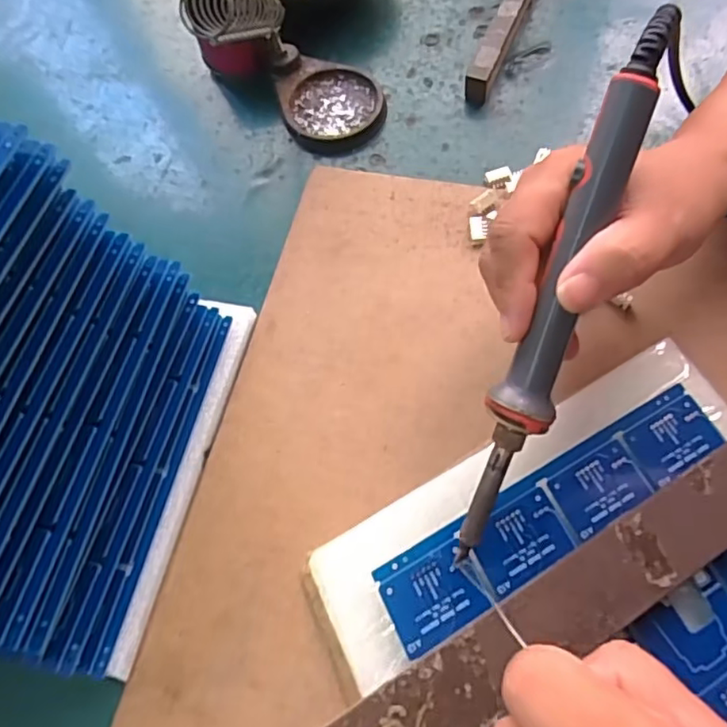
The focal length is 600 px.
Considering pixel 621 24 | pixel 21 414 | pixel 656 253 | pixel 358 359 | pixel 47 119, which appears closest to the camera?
pixel 656 253

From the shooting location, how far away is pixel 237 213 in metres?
0.37

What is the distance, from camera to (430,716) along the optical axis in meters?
0.23

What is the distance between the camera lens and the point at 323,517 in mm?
300

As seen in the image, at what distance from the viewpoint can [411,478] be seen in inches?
11.74

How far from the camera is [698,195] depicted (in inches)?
8.31

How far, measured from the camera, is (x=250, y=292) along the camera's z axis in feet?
1.14

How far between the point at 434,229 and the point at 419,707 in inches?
8.98

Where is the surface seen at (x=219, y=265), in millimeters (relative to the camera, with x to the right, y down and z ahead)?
(-82, -60, 358)

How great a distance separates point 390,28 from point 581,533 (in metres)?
0.36

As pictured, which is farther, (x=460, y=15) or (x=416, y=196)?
(x=460, y=15)

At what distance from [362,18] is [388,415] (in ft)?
0.99

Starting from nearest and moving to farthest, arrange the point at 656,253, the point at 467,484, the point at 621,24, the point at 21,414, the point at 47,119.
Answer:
the point at 656,253
the point at 21,414
the point at 467,484
the point at 621,24
the point at 47,119

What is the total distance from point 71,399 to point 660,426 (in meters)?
0.26

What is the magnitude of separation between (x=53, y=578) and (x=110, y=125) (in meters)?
0.29

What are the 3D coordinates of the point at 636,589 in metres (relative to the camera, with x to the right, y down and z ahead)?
(0.106, 0.084, 0.234)

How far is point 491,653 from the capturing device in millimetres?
236

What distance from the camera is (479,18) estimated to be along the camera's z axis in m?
0.39

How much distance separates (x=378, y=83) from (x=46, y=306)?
253 millimetres

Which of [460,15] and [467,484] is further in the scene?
[460,15]

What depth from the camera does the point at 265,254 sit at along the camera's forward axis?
1.171 ft

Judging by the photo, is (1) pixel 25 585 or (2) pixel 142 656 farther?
(2) pixel 142 656

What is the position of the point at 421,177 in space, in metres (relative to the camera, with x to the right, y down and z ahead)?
(0.038, -0.119, 0.359)
